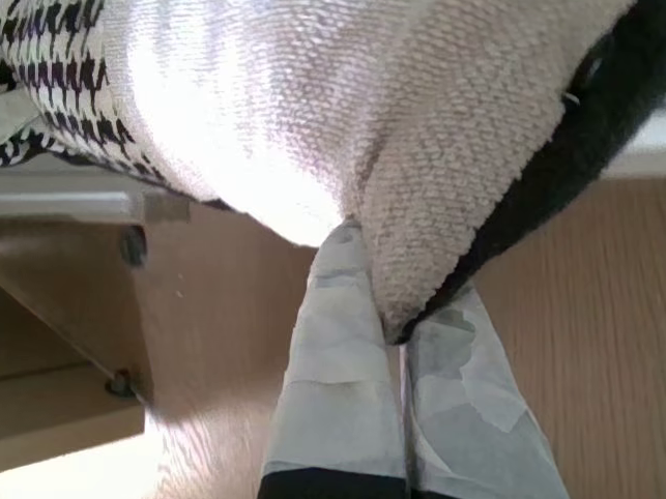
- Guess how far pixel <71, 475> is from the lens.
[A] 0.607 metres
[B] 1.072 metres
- B
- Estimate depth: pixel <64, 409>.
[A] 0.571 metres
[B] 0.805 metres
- B
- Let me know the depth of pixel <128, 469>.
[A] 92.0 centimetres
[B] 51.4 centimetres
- A
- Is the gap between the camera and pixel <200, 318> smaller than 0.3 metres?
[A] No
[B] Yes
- A
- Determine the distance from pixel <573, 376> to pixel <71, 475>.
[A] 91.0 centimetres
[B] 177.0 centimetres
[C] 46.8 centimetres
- A
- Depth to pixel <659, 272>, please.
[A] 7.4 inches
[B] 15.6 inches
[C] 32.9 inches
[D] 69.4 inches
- B
